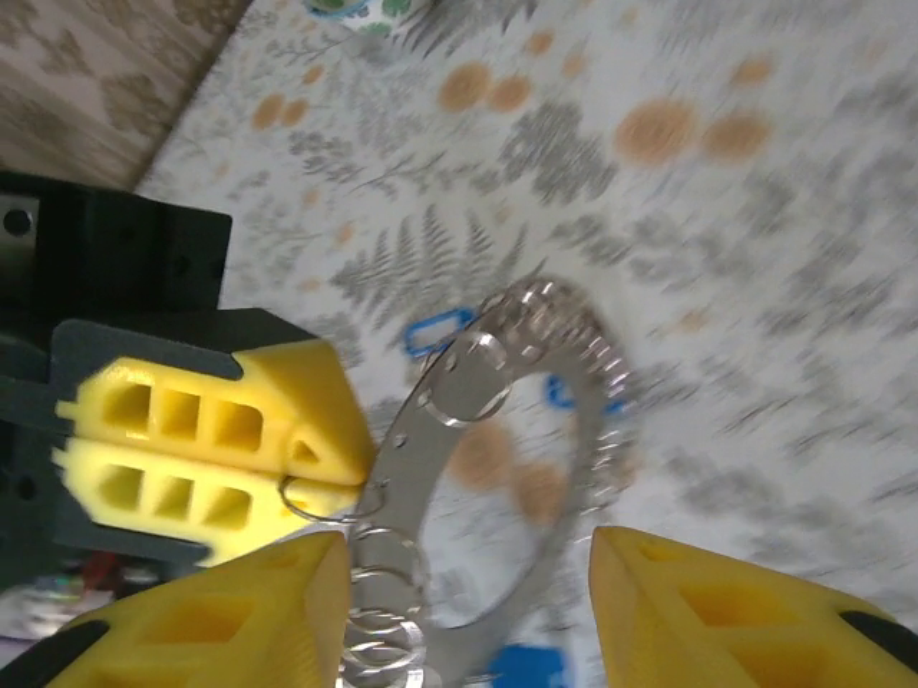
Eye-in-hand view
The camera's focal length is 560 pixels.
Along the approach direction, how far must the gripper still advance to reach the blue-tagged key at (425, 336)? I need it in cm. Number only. 22.9
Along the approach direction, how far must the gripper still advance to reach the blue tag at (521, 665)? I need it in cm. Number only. 8.5
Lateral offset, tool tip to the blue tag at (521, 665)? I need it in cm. right: 2.4
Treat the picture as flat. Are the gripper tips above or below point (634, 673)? above
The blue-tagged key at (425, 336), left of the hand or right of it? left
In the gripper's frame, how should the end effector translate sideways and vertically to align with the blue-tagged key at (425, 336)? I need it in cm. left: 2.1, down: 6.3
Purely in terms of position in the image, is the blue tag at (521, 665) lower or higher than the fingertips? lower
